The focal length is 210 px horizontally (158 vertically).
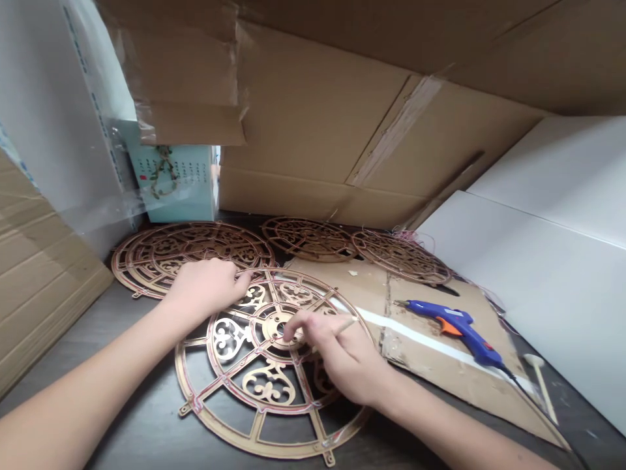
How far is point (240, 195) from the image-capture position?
0.552m

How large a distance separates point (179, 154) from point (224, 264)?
0.288 meters

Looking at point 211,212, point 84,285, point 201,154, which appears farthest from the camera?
point 211,212

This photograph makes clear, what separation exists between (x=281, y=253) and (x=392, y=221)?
444mm

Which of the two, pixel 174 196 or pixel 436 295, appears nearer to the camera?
pixel 174 196

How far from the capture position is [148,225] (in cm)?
42.9

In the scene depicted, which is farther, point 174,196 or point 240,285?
point 174,196

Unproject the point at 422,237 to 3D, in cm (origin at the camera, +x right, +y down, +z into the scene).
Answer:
(33.5, 1.1, 73.1)

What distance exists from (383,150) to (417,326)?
474mm

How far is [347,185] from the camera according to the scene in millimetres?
584

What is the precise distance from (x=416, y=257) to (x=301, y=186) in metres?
0.399

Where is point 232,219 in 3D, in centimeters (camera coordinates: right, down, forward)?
(-21.2, -5.5, 51.7)

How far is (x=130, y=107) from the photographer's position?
0.284 meters

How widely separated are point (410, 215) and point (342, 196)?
24.7 cm

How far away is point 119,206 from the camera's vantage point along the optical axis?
0.254 m

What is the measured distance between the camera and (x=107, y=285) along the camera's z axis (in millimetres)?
250

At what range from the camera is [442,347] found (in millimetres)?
348

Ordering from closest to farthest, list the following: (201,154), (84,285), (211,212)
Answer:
(84,285) → (201,154) → (211,212)

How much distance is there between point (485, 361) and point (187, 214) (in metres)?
0.610

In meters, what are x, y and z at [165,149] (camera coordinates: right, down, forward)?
(-0.255, -0.199, 0.321)

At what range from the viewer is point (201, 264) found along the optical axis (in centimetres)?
26.2

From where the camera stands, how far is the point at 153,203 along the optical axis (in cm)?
34.8
